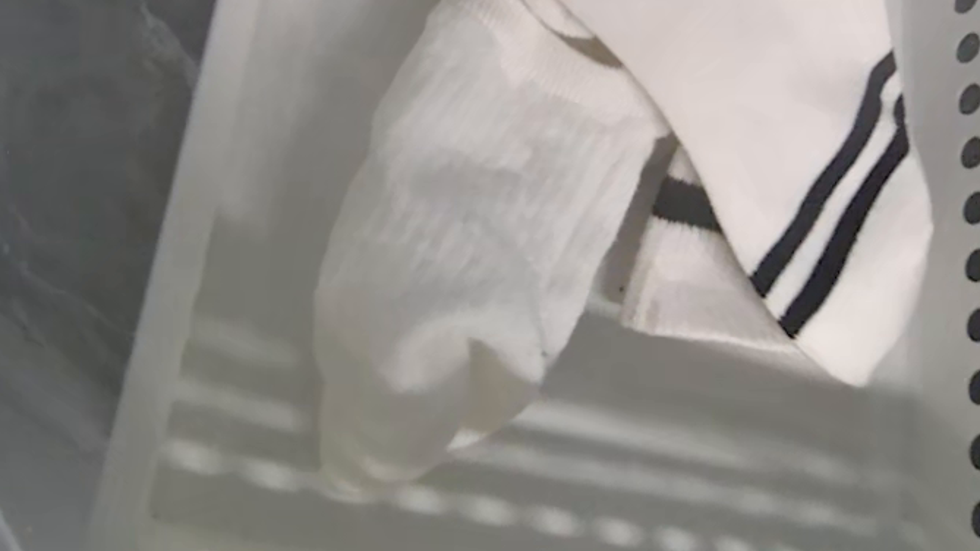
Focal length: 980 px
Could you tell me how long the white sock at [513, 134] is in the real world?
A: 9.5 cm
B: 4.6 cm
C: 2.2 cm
A
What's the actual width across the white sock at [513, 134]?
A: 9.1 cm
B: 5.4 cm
B
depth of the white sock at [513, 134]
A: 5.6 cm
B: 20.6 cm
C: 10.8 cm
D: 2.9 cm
B
